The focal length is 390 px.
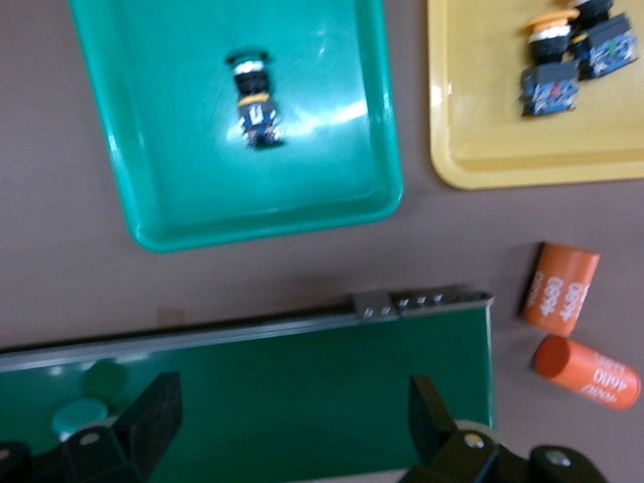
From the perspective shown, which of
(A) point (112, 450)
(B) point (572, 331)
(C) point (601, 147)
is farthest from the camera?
(B) point (572, 331)

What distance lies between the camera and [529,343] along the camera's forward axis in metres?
0.406

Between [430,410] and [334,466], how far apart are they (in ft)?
0.915

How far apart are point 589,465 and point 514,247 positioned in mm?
316

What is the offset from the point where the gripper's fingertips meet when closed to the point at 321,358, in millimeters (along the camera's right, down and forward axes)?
(8, 39, 168)

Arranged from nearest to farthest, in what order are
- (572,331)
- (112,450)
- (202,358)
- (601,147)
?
(112,450)
(202,358)
(601,147)
(572,331)

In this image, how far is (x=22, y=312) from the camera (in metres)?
0.398

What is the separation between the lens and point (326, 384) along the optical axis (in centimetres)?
33.7

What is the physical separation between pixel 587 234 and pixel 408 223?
6.99 inches

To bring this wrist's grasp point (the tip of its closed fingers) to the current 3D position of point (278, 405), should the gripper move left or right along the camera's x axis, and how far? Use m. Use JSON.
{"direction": "left", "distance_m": 0.030}

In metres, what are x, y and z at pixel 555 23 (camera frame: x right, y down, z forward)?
(0.190, -0.181, 0.317)

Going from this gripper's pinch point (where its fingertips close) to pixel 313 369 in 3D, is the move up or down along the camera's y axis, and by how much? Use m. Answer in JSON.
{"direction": "down", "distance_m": 0.049}

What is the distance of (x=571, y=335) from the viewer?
0.404m

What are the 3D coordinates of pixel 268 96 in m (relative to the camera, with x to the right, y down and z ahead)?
(-0.047, -0.122, 0.322)

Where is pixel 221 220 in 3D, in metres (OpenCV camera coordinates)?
(-0.099, -0.021, 0.374)

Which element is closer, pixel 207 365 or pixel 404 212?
pixel 207 365

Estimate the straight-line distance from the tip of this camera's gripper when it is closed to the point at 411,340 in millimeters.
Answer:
187

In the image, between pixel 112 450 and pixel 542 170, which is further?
pixel 542 170

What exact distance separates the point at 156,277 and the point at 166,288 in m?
0.015

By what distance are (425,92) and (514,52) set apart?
0.086 metres

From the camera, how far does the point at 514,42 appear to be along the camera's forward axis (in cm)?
34.2

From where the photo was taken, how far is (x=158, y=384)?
13.6cm

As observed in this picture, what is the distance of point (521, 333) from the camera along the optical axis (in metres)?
0.403

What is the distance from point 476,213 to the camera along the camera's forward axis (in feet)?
1.227

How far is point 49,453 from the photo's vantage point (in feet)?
0.354

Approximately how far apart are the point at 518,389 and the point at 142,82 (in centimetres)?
48.7

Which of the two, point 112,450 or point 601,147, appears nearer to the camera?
point 112,450
